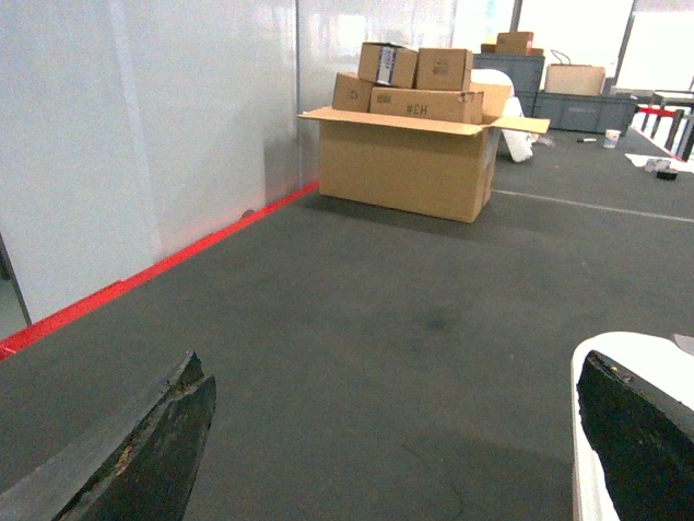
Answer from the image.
Q1. Depth-wise, how much farther is the surface at x=443, y=421 than the surface at x=96, y=458 in inches?
A1. Approximately 18.1 in.

Q2. the surface at x=393, y=441 or the surface at x=257, y=162 nearer to camera
A2. The surface at x=393, y=441.

Q3. I'd like the distance from the camera to the surface at x=420, y=50. Report lengths in inches.
A3. Approximately 44.2 in.

